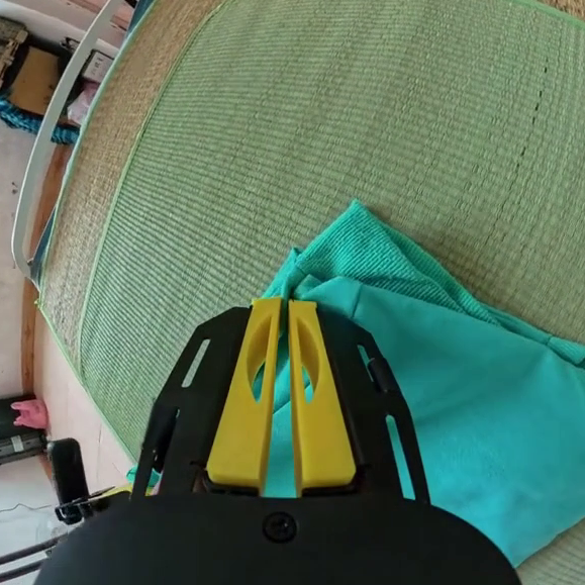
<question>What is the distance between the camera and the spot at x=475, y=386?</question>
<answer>Approx. 15.0 cm</answer>
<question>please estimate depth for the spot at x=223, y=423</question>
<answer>Approx. 6.7 cm</answer>
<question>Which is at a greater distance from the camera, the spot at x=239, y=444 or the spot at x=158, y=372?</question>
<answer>The spot at x=158, y=372</answer>
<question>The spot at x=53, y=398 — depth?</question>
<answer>Approx. 191.2 cm</answer>
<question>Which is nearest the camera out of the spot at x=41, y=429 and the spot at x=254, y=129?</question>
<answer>The spot at x=254, y=129</answer>
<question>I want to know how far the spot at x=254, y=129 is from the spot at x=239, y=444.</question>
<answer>Approx. 26.4 cm</answer>
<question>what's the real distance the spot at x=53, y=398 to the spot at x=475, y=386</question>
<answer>Approx. 304.2 cm</answer>
